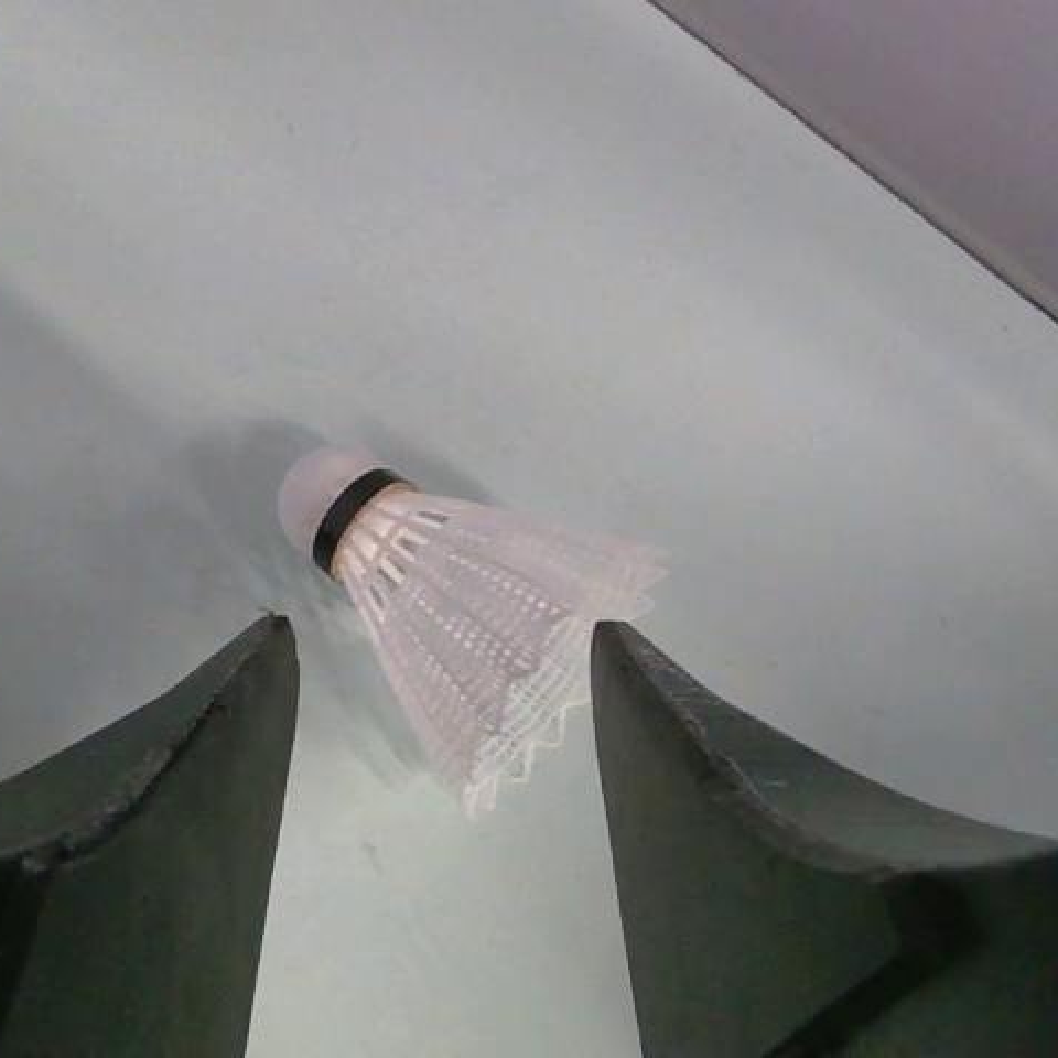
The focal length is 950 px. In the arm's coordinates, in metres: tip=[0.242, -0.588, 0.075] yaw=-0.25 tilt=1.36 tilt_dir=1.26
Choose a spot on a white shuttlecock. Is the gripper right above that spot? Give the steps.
White shuttlecock: pixel (486, 585)
Going straight down, the gripper lands at: (370, 740)
Offset right in the image ≈ 0.016 m
Offset up in the image ≈ 0.023 m
Image right, in the arm's axes = (cos(yaw), sin(yaw)) = (cos(-0.25), sin(-0.25)) = (0.969, -0.247)
Image up, in the arm's axes = (-sin(yaw), cos(yaw)) = (0.247, 0.969)
Move = offset right × image right + offset up × image up = 0.016 × (0.969, -0.247) + 0.023 × (0.247, 0.969) = (0.021, 0.018) m
New position = tip + move = (0.242, -0.588) + (0.021, 0.018) = (0.263, -0.570) m
Length of the move = √(0.021² + 0.018²) = 0.028 m
Lined up (within 0.02 m)? 0.028 ≥ 0.02, so no
